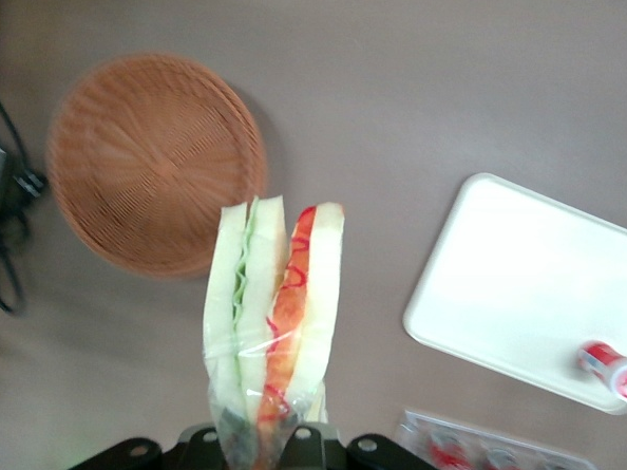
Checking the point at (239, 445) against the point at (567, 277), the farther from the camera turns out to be the point at (567, 277).
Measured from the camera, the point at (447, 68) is 0.551 m away.
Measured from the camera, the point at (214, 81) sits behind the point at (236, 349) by 0.388 m.
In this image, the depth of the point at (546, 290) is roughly 0.586 m.
